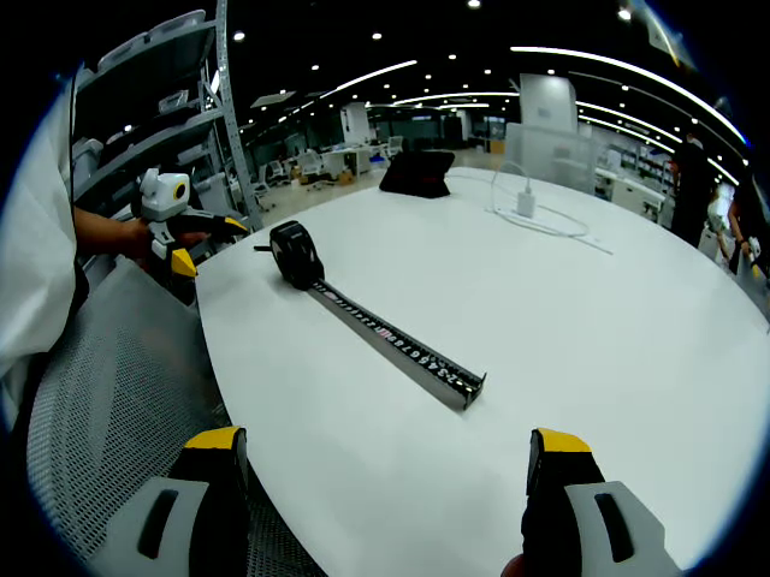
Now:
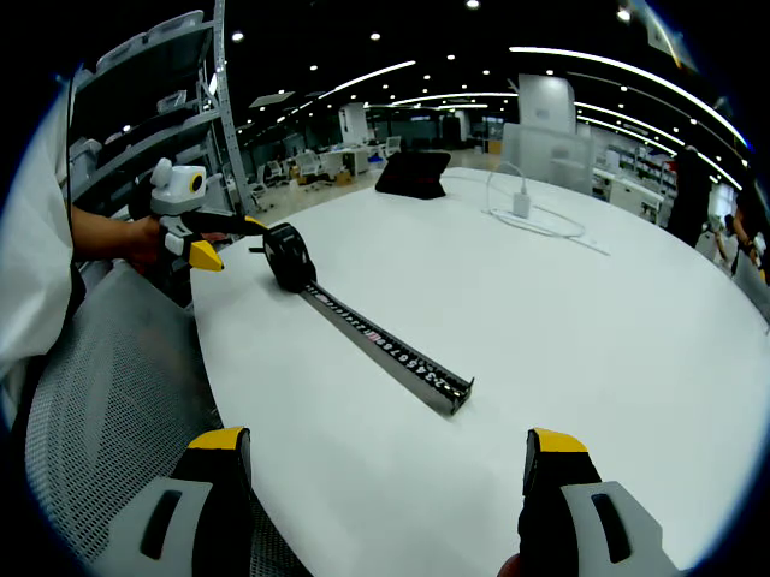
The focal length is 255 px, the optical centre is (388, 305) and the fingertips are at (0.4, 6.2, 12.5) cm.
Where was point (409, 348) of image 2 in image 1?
[421, 344]
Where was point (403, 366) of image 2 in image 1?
[415, 362]
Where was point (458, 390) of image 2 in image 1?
[470, 386]
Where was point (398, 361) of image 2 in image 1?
[410, 357]
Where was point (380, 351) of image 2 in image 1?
[392, 348]
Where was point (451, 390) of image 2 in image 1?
[464, 385]
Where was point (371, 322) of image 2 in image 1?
[381, 319]
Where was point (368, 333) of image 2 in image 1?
[379, 330]
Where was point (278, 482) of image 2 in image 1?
[280, 482]
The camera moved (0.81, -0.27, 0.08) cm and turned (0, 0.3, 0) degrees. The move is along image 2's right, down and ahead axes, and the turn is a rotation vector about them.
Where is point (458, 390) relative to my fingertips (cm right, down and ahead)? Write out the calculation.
Match in image 1: (470, 386)
Lens distortion: too large to triangulate
Depth ≈ 17.4 cm
Right of the camera ≈ 5.1 cm
Down from the camera ≈ 6.3 cm
Offset = (right, down, depth) - fingertips = (5.1, 6.3, 17.4) - (0.4, 6.2, 12.5) = (4.7, 0.1, 4.9) cm
If I closed now, would that point be between the fingertips? no
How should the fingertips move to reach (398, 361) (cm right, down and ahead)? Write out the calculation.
Match in image 1: (410, 357)
Lens distortion: too large to triangulate
Depth ≈ 20.7 cm
Right of the camera = (x - centre x) × depth / focal length = (398 - 388) × 20.7 / 255 = 0.8 cm
Down from the camera = (y - centre y) × depth / focal length = (361 - 305) × 20.7 / 255 = 4.5 cm
Offset = (right, down, depth) - fingertips = (0.8, 4.5, 20.7) - (0.4, 6.2, 12.5) = (0.4, -1.7, 8.2) cm
If I closed now, would that point be between the fingertips? no
